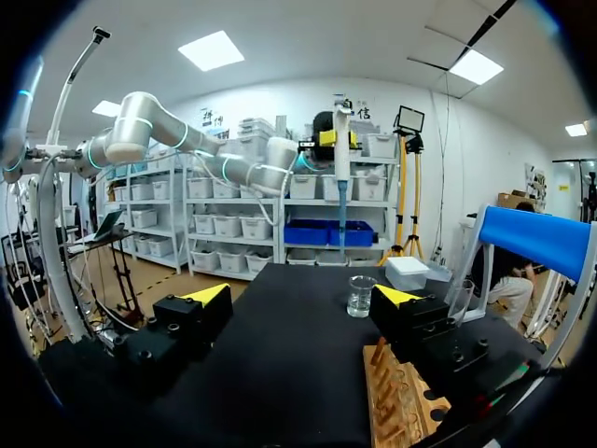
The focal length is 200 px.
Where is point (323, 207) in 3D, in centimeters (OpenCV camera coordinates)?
(25.1, -12.1, 237.4)

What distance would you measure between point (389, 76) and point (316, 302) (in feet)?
9.061

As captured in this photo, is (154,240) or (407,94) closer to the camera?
(407,94)

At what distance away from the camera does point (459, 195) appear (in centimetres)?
207.8

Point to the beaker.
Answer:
(360, 296)

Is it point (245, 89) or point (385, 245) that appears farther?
point (245, 89)

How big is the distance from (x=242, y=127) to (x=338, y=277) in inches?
72.62

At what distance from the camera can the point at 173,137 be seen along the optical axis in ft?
1.506

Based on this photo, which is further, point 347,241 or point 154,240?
point 154,240

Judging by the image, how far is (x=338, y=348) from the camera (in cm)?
29.8

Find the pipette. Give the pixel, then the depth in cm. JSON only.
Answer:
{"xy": [341, 149], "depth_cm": 30.2}

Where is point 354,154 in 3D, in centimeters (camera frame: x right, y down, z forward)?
(50.3, -60.5, 177.5)

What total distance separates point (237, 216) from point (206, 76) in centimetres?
200.7

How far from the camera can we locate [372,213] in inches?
90.32

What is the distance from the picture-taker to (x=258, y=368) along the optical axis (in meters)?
0.245

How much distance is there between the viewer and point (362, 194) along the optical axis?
1776 mm

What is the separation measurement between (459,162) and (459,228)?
920 mm

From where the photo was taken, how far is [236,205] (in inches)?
95.28

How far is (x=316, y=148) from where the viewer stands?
0.391 m
